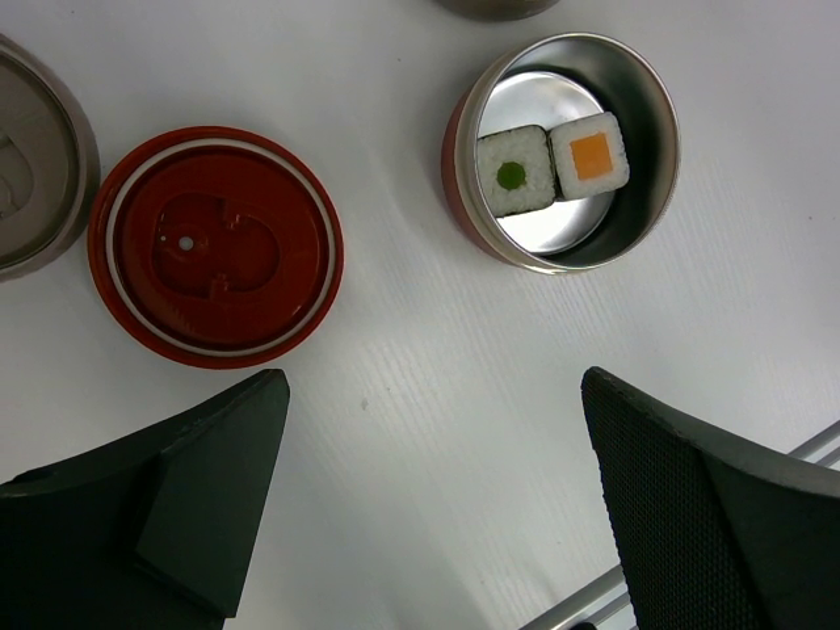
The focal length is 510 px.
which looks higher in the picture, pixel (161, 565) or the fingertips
The fingertips
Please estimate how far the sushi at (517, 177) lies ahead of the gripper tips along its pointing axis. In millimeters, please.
135 millimeters
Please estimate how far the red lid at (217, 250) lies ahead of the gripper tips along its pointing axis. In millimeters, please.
108 millimeters
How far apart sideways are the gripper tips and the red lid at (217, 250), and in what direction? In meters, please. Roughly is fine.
0.11 meters left
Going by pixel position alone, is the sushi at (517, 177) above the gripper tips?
Yes
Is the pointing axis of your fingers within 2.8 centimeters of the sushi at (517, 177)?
No
